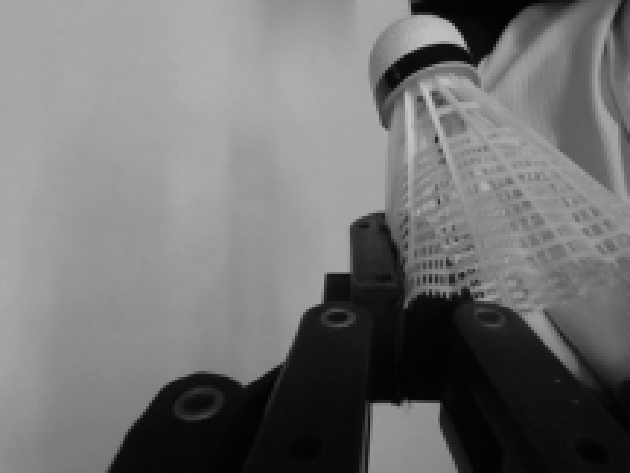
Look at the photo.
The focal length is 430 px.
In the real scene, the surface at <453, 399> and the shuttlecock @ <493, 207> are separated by 3.7 cm, point to point.
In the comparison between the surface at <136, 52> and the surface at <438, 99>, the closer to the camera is the surface at <438, 99>.
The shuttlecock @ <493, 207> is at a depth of 8.2 cm.
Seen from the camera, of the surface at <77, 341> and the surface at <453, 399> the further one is the surface at <77, 341>.
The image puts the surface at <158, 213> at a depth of 26.0 cm.
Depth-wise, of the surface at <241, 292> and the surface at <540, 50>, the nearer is the surface at <241, 292>.
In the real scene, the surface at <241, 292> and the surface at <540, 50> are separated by 28.9 cm, point to point.
